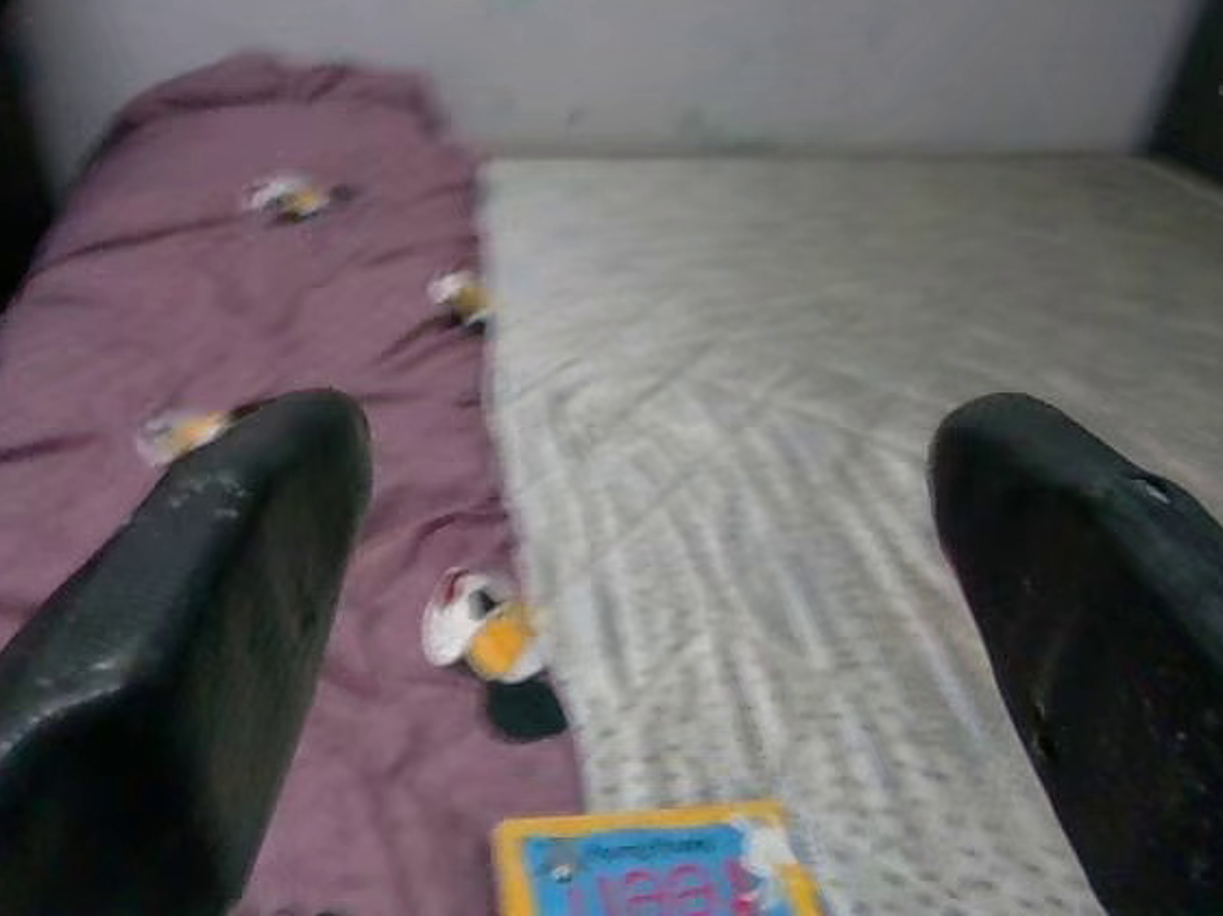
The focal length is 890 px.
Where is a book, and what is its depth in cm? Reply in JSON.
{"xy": [718, 860], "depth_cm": 45.1}
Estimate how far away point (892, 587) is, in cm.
63.6
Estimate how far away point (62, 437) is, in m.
0.702
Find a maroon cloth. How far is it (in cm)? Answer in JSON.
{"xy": [166, 299], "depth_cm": 89.6}
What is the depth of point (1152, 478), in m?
0.073
